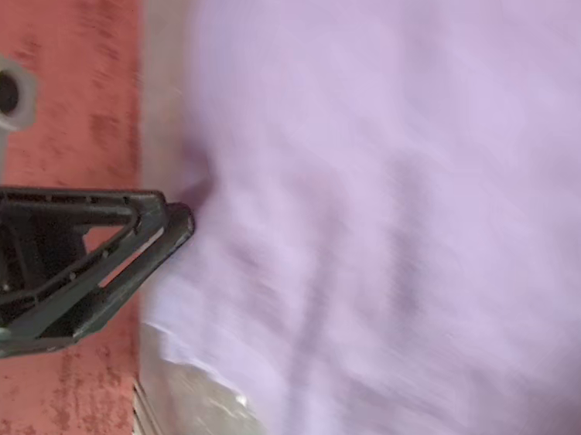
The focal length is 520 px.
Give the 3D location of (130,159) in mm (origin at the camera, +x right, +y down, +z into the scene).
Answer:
(-199, -72, 798)

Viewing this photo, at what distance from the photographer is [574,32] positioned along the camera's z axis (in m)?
0.081

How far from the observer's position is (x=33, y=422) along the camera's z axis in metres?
0.754

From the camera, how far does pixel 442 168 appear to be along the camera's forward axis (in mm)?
111

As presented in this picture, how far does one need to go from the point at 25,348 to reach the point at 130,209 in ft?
0.259

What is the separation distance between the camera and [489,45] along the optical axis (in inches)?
3.89

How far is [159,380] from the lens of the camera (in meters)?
0.630

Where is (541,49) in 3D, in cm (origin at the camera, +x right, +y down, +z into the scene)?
(4.5, -2.9, 8.7)

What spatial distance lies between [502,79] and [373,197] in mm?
50

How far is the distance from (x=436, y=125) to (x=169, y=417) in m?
0.531

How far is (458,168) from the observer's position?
0.351ft

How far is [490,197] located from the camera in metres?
0.099

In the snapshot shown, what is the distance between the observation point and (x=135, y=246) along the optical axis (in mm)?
285

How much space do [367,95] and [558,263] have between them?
2.78 inches

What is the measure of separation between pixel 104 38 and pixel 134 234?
567mm

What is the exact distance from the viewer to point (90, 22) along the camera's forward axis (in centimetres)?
77.4

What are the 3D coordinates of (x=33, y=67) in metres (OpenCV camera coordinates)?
(-0.292, -0.170, 0.755)
